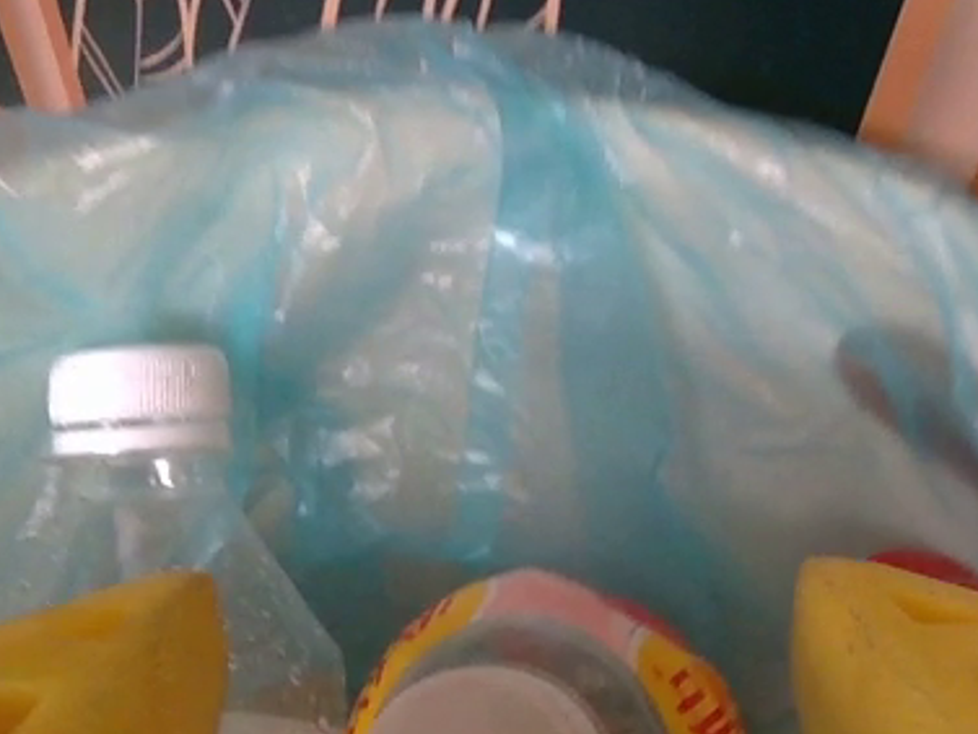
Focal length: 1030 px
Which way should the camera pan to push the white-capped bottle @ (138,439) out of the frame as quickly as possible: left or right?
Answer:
right
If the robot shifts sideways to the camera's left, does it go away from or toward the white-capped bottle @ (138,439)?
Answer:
toward
